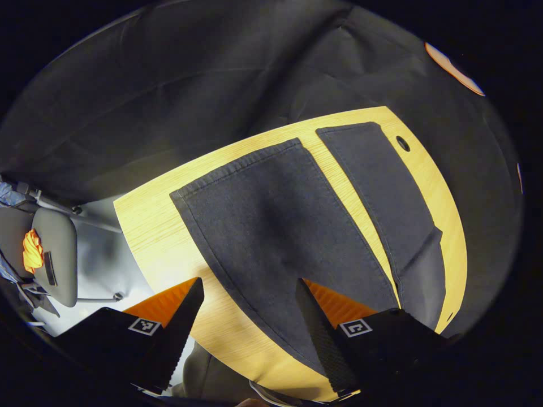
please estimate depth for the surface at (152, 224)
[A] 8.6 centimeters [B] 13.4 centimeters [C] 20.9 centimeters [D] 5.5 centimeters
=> C
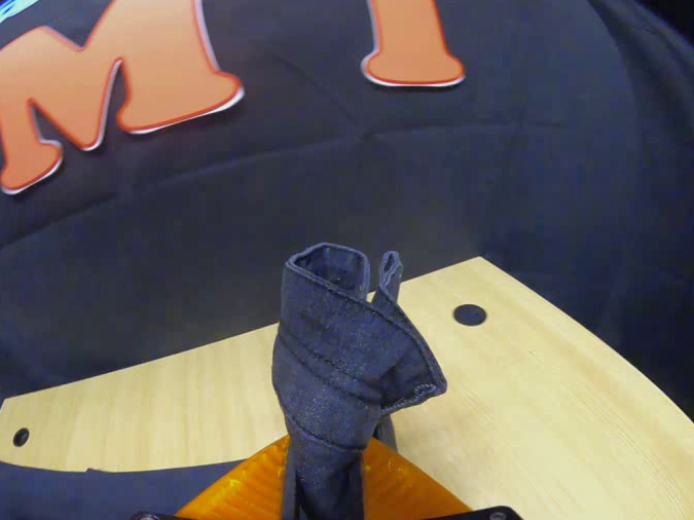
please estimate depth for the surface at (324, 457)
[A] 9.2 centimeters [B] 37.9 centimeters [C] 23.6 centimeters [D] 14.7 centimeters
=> A
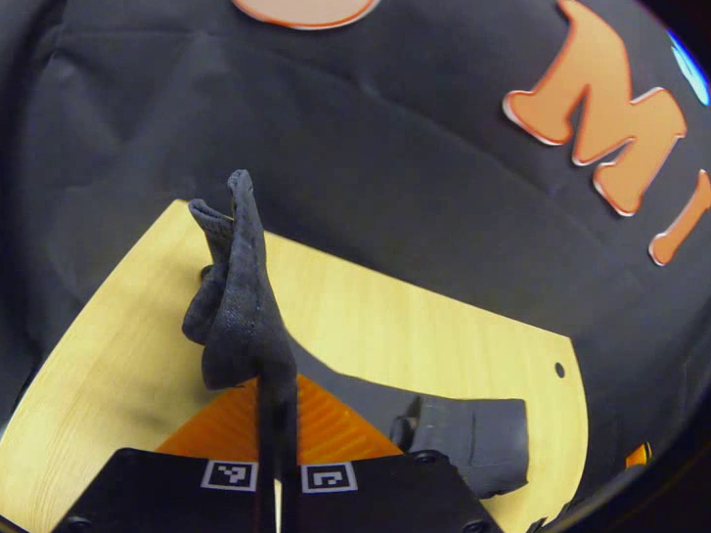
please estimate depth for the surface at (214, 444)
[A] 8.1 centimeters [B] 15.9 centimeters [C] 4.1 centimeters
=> A
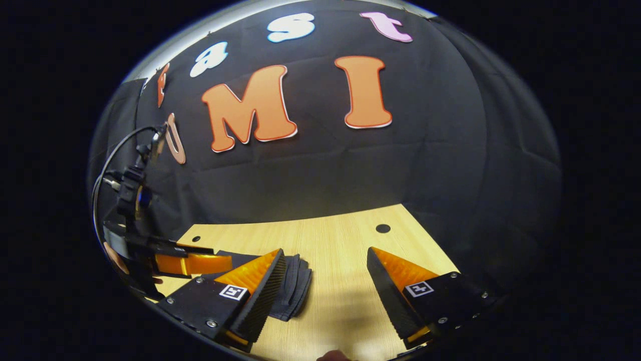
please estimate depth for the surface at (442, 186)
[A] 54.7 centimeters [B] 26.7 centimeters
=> A
